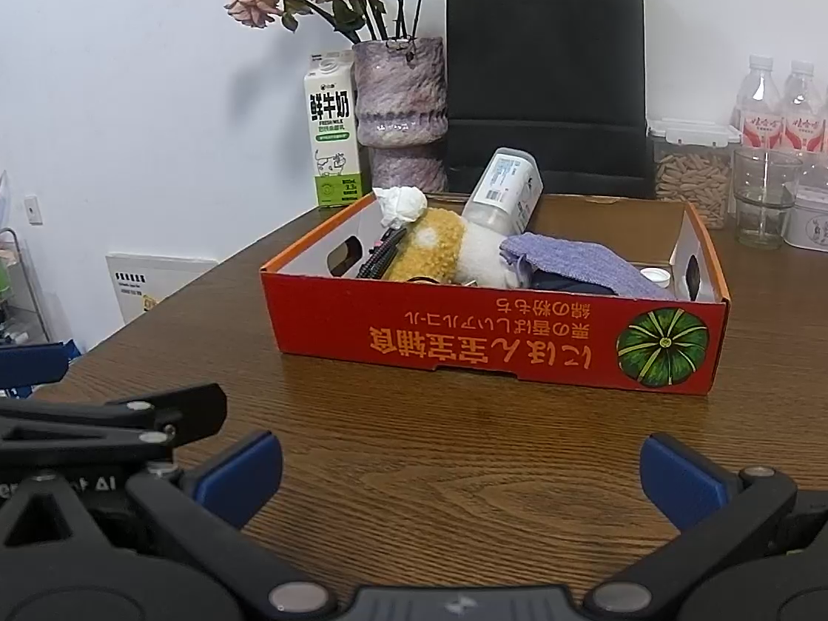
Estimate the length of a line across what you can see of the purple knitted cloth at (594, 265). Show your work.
Real size ≈ 12.9 cm
Endpoints: (504, 241), (651, 281)
Size in the image = √((651 - 504)² + (281 - 241)²) = 152 px
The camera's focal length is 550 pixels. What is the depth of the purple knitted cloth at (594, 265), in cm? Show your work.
Depth = focal length × real size / size in the image = 550 × 12.9 / 152 = 46.7 cm
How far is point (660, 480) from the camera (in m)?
0.123
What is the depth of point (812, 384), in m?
0.342
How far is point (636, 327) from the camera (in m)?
0.330
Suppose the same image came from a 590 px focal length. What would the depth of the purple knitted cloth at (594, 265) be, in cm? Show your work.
Depth = focal length × real size / size in the image = 590 × 12.9 / 152 = 50.1 cm
